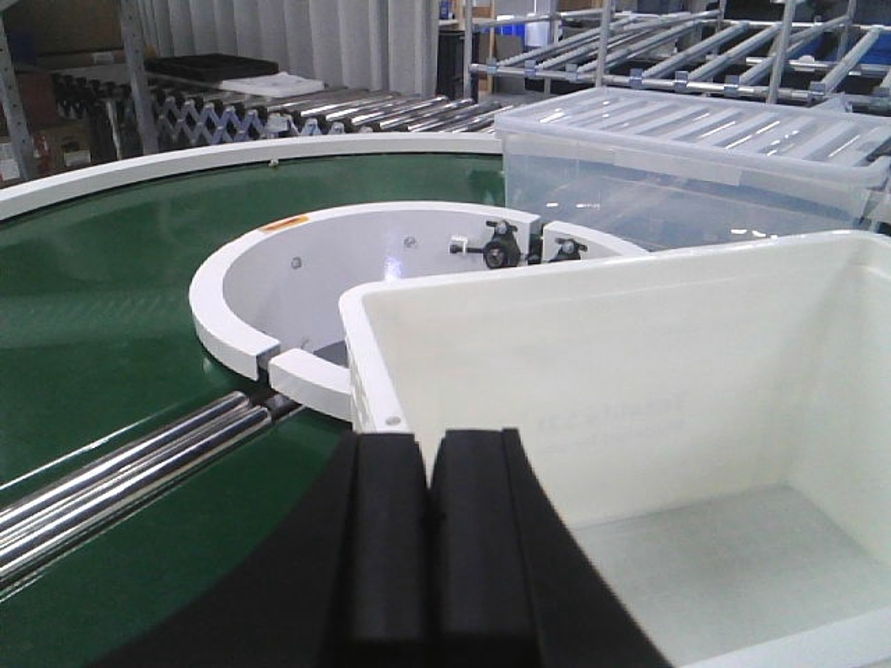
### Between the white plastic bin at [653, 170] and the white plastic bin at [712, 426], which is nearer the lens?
white plastic bin at [712, 426]

